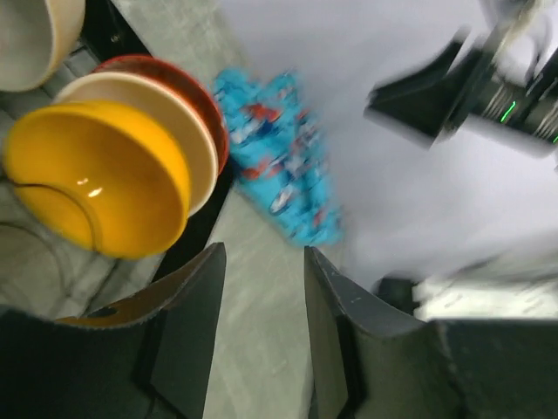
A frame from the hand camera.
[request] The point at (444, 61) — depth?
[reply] 406 mm
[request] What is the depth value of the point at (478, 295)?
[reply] 496 mm
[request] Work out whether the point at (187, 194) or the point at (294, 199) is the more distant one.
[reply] the point at (294, 199)
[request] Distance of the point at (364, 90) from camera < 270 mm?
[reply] no
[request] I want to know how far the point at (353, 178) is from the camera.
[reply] 770 mm
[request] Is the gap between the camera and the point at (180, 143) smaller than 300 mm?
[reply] yes
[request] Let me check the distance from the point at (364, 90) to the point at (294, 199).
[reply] 281 mm
